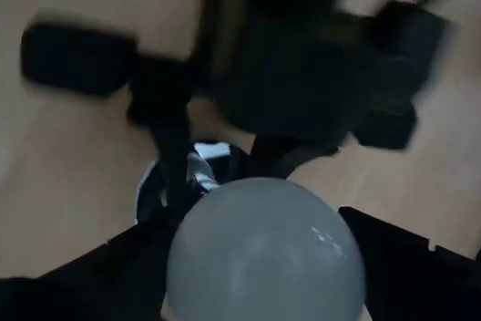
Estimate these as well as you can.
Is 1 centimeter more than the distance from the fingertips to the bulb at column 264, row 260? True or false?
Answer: false
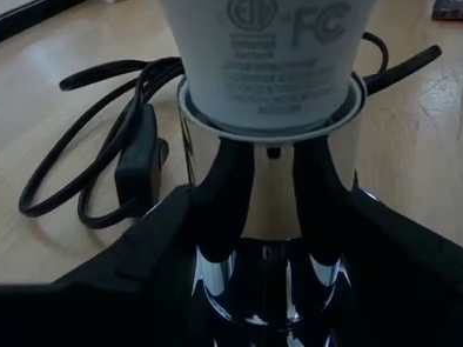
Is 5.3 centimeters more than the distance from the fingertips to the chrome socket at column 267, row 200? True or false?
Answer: true
